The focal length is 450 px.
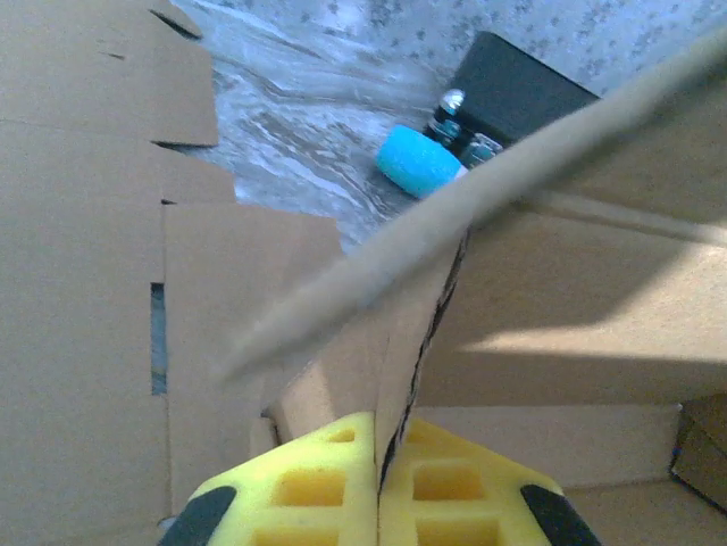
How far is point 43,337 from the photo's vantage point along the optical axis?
0.193m

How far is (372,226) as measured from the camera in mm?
326

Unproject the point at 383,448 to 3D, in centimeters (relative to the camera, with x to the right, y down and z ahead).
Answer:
(0.2, 2.9, 7.4)

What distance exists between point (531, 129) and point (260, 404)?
31.0 centimetres

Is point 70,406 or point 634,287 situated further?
point 70,406

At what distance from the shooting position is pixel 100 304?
0.687 ft

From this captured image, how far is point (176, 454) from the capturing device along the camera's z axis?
0.192 meters

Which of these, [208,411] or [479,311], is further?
[208,411]

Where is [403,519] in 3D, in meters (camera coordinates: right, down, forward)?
(0.004, 0.031, 0.056)

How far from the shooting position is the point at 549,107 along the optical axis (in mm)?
424

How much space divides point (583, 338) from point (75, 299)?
221 millimetres

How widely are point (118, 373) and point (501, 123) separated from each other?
12.74 inches

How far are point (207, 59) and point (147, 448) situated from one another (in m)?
0.317

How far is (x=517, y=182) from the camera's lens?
83 millimetres

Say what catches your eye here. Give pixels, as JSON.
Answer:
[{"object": "cardboard wall", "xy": [426, 330]}]

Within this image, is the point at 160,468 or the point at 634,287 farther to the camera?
the point at 160,468

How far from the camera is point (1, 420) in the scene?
0.566 ft

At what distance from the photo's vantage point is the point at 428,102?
47.8 centimetres
